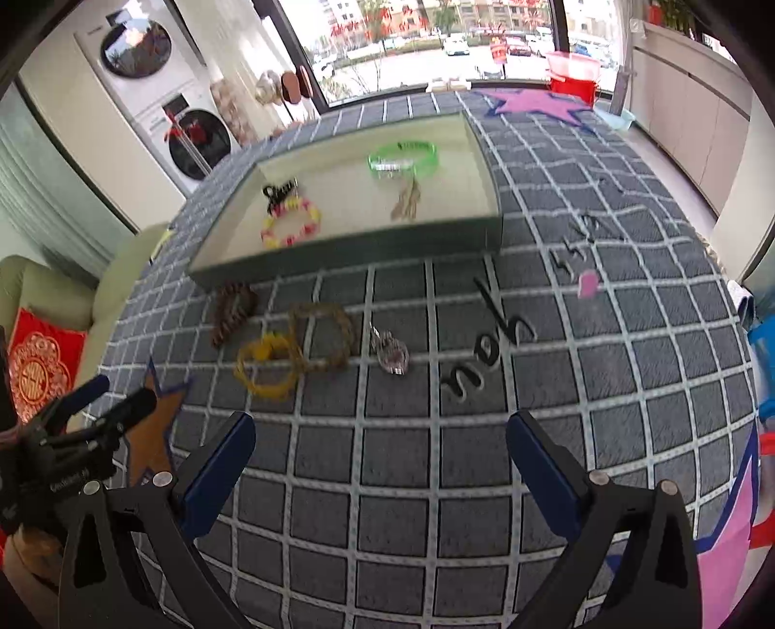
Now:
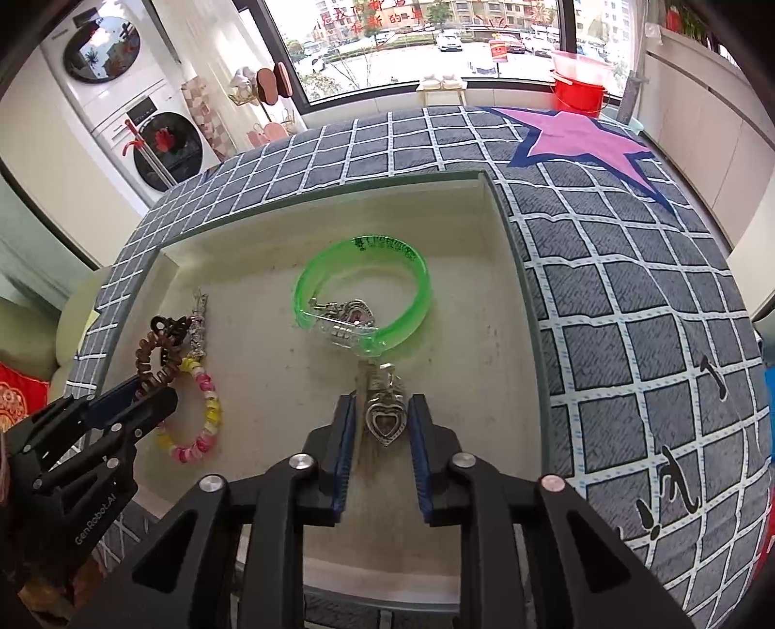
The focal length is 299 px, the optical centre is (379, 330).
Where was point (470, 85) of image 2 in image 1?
[474, 86]
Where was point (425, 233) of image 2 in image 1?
[433, 142]
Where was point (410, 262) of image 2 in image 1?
[426, 149]
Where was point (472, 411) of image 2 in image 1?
[462, 191]
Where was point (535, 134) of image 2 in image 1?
[502, 102]
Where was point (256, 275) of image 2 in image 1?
[336, 167]
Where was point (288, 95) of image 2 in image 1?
[309, 96]
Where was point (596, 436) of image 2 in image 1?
[531, 199]
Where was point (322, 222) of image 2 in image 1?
[377, 140]
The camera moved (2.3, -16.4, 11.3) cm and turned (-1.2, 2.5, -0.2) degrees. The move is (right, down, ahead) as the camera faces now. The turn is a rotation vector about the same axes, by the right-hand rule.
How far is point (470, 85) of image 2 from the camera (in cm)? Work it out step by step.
Same point in image 1: (474, 86)
Lens distortion: too large to triangulate
Estimated depth ≈ 123.6 cm
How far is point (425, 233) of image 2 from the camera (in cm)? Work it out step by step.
Same point in image 1: (433, 142)
Lens distortion: too large to triangulate
Estimated depth ≈ 17.6 cm
